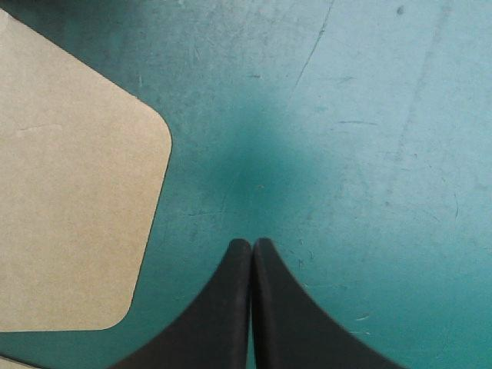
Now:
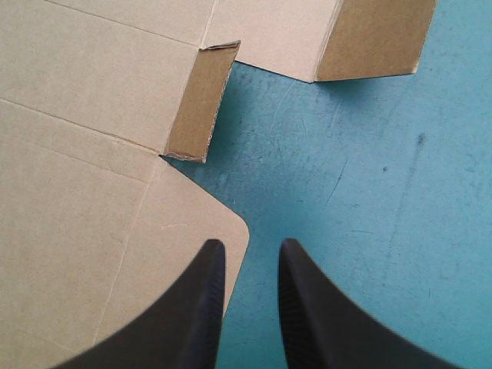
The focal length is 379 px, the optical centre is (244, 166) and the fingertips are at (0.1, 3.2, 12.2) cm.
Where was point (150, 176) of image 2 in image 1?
out of view
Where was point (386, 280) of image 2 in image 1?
[391, 196]
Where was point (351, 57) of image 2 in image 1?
out of view
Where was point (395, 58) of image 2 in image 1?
out of view
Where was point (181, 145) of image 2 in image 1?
out of view
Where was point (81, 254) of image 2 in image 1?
out of view
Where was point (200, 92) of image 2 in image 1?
out of view
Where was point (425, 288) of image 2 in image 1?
[451, 205]
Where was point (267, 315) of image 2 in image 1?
[207, 259]
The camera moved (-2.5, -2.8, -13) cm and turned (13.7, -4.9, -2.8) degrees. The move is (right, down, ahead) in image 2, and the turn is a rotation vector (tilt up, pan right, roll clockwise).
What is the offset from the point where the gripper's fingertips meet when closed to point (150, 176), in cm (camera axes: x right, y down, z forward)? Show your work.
In image 1: out of view, so can't triangulate
Estimated depth ≈ 33.2 cm
Right of the camera = (x - centre x) × depth / focal length = (150 - 244) × 33.2 / 379 = -8.2 cm
Down from the camera = (y - centre y) × depth / focal length = (176 - 166) × 33.2 / 379 = 0.9 cm
From the fingertips = (right, down, depth) - fingertips = (-8.2, 0.9, 33.2) - (0.1, 3.2, 12.2) = (-8.3, -2.3, 21.0) cm
Between the fingers? no
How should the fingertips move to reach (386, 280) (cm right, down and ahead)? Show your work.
In image 1: (391, 196)
Lens distortion: small
Corrected for the turn = (391, 196) rotated by (-13.7, 4.9, 2.8) degrees = (435, 303)
Parallax in x = 435 - 386 = 49 px
Pixels from centre = 435 - 244 = 191 px
Depth = (focal length × move right - pixels from centre × move ahead) / parallax = (379 × (-2.5) - 191 × (-13)) / 49 = (-947.5 - (-2483)) / 49 = 1535.5 / 49 = 31.3 cm
Right of the camera ≈ 11.5 cm
Down from the camera ≈ 9.3 cm
From the fingertips = (right, down, depth) - fingertips = (11.5, 9.3, 31.3) - (0.1, 3.2, 12.2) = (11.4, 6.1, 19.1) cm
Between the fingers? no
